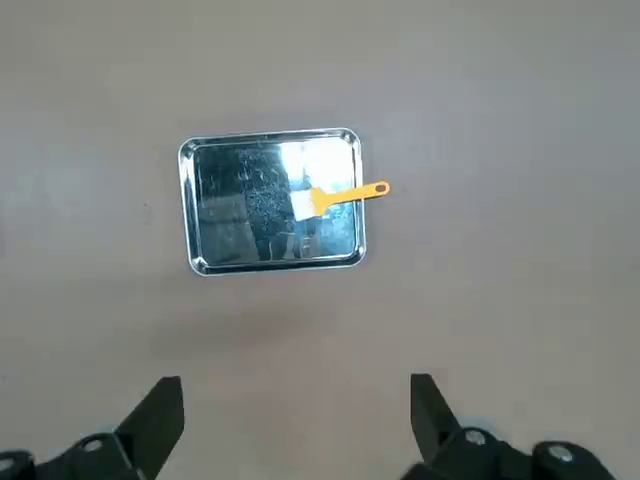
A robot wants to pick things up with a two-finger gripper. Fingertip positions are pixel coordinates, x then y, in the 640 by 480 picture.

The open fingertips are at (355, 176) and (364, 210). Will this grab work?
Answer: Yes

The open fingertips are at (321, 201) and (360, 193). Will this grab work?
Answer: No

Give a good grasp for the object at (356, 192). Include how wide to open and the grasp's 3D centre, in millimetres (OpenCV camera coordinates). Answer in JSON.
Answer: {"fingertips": [[357, 180], [362, 206]], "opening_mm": 38, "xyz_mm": [58, -72, 581]}

